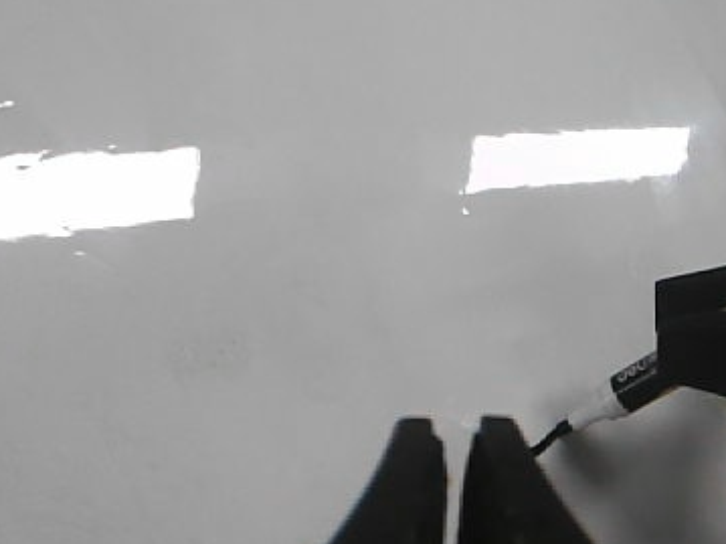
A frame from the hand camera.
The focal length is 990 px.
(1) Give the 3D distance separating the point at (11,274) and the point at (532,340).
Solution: 18.7 centimetres
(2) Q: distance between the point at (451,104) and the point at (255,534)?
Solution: 18.2 centimetres
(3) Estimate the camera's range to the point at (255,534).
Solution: 28.7 centimetres
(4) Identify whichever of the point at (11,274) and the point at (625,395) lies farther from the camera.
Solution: the point at (625,395)
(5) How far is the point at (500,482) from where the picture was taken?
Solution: 9.6 centimetres
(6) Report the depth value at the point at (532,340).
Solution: 37.4 centimetres
